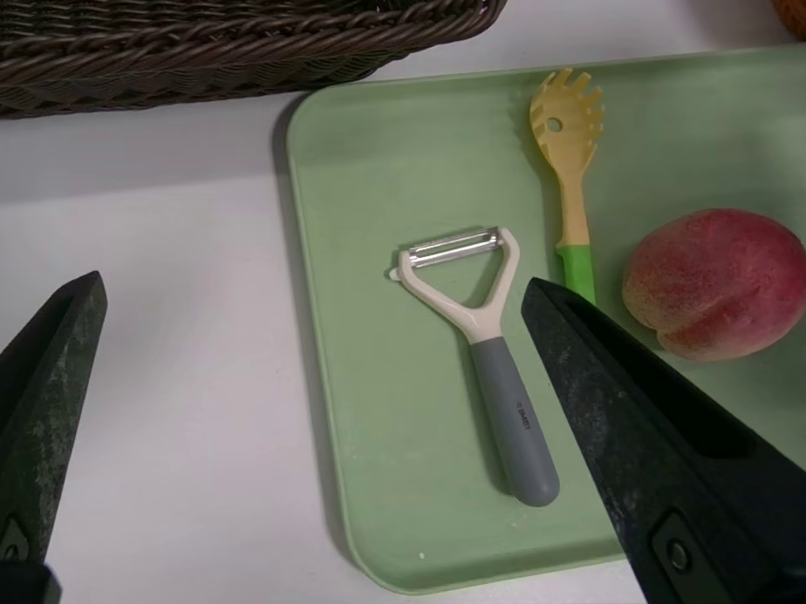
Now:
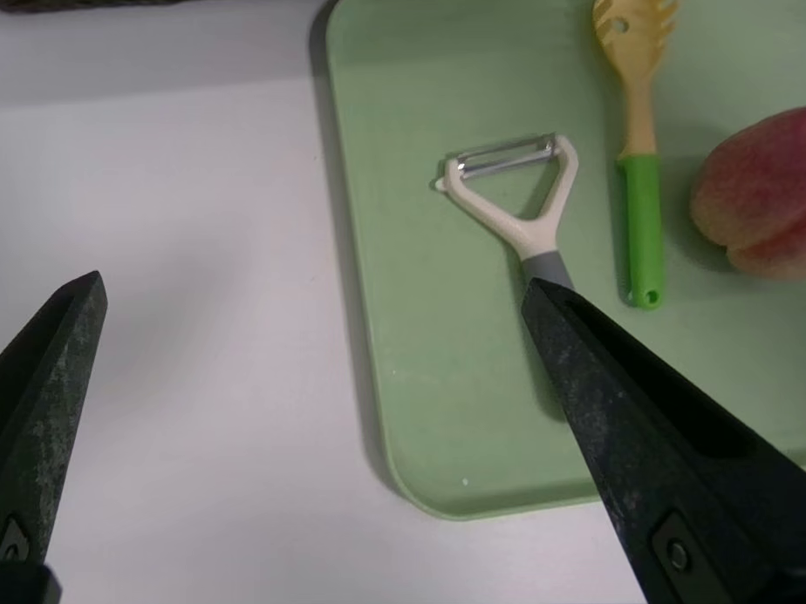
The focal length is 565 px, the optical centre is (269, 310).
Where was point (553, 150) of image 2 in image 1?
[497, 241]
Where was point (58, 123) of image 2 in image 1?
[39, 221]
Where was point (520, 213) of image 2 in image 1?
[467, 301]
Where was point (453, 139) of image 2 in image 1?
[404, 232]
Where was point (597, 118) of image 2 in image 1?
[537, 210]
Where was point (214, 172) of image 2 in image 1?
[183, 265]
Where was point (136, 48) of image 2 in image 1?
[112, 150]
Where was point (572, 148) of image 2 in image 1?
[514, 239]
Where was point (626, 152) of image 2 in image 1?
[563, 242]
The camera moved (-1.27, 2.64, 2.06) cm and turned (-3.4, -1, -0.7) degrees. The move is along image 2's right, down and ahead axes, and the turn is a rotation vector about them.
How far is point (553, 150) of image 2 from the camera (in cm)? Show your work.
Match in image 1: (497, 241)
Lens distortion: small
With the camera's turn undone = (497, 241) rotated by (3.4, 1, 0.7) degrees = (512, 209)
Disparity in y = 209 - 150 = 59 px
Pixels from centre = 209 - 310 = -101 px
Depth = (focal length * move down - pixels from centre * move ahead) / disparity = (565 * 2.64 - (-101) * 2.06) / 59 = (1491.6 - (-208.06)) / 59 = 1699.66 / 59 = 28.8 cm
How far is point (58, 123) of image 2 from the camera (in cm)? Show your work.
Match in image 1: (39, 221)
Lens distortion: small
With the camera's turn undone = (39, 221) rotated by (3.4, 1, 0.7) degrees = (49, 184)
Disparity in y = 184 - 123 = 61 px
Pixels from centre = 184 - 310 = -126 px
Depth = (focal length * move down - pixels from centre * move ahead) / disparity = (565 * 2.64 - (-126) * 2.06) / 61 = (1491.6 - (-259.56)) / 61 = 1751.16 / 61 = 28.7 cm
